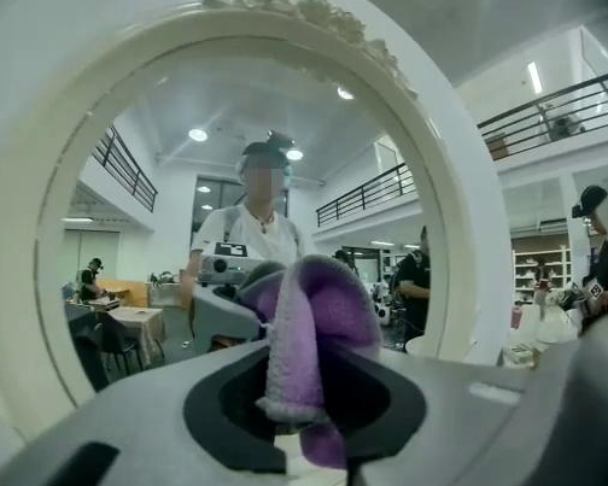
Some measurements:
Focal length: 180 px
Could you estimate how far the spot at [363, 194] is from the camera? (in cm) 540.2 centimeters
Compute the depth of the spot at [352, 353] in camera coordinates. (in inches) 3.1 inches
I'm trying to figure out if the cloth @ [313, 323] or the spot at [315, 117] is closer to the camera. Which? The cloth @ [313, 323]
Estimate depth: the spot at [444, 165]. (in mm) 227 millimeters
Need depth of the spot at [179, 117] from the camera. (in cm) 354.7 centimeters
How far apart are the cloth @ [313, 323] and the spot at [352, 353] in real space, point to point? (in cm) 2.6 centimeters
